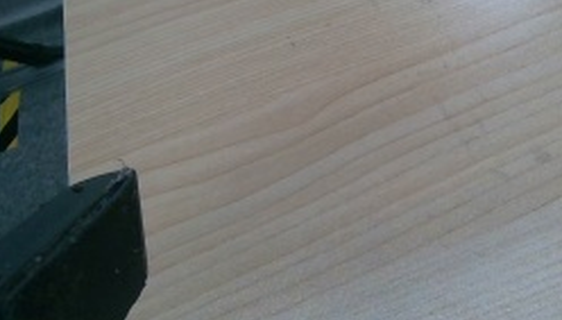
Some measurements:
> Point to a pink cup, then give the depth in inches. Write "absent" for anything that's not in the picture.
absent
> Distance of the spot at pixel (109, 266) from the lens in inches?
around 3.4 in
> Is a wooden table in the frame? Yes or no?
yes
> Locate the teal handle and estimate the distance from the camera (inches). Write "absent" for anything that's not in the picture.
absent
